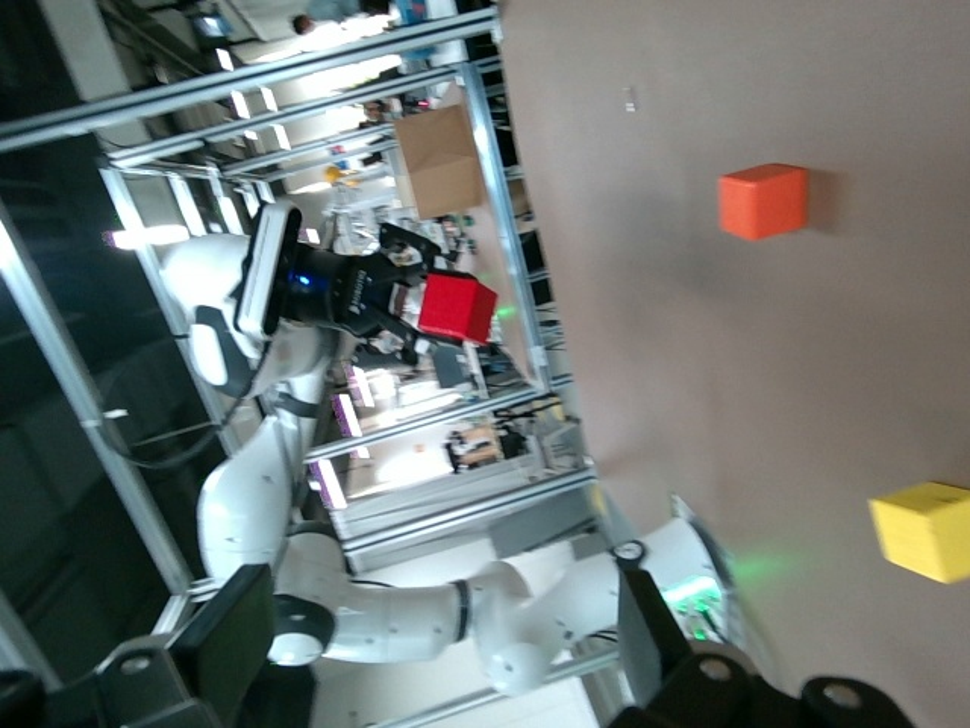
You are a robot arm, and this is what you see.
Query: sideways offset the red block at <763, 197> vs gripper
Give it in inches. Roughly is fine.
Result: Right by 9 inches.
Query: To line the tool tip up with the red block at <763, 197>, do you move up or down in the image?
Result: Up.
Query: Should the end effector go left or right so it's aligned with the yellow cube?
Result: Right.
Query: What's the depth to the yellow cube in inches? Roughly is fine.
Result: 15 inches.
Query: How far should I advance the hand so its fingertips are level with the red block at <763, 197> in inches? Roughly is fine.
Result: 13 inches.
